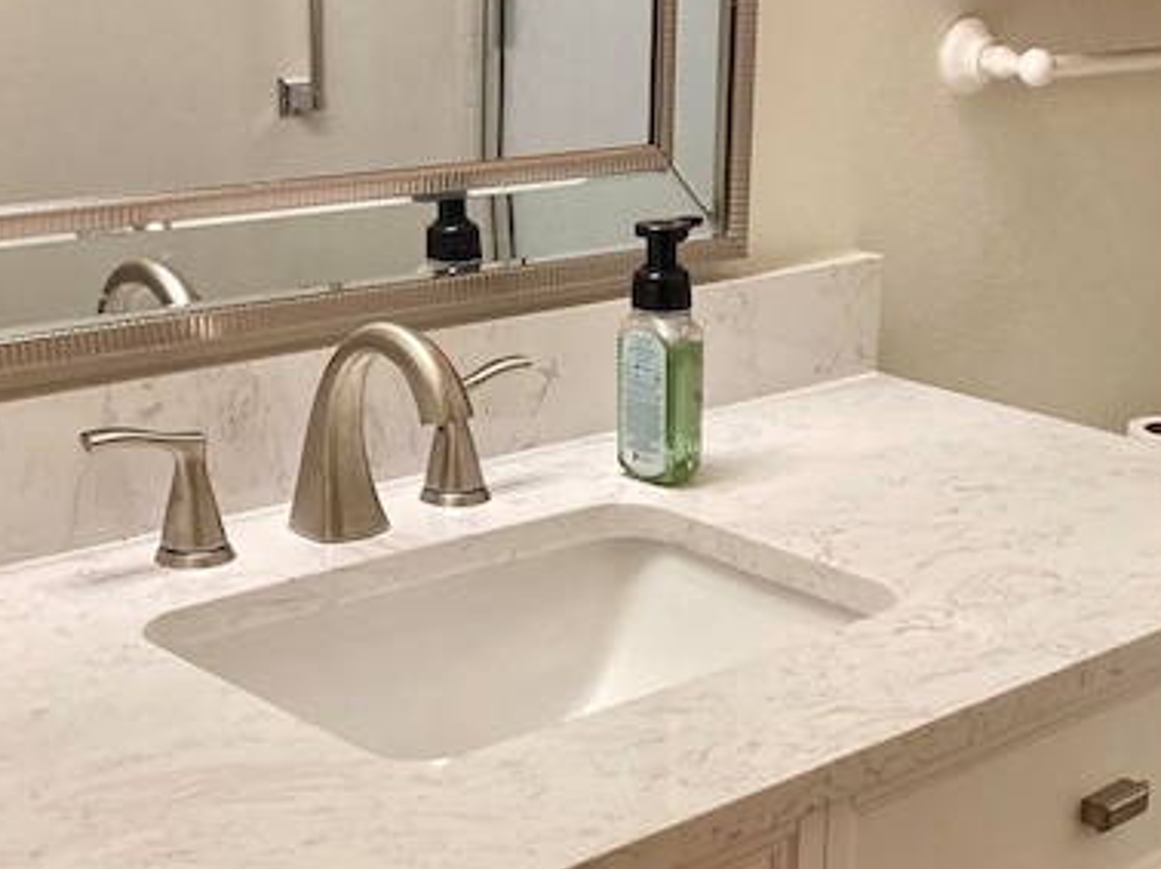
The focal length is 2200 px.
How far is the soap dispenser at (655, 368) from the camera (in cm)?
149.8
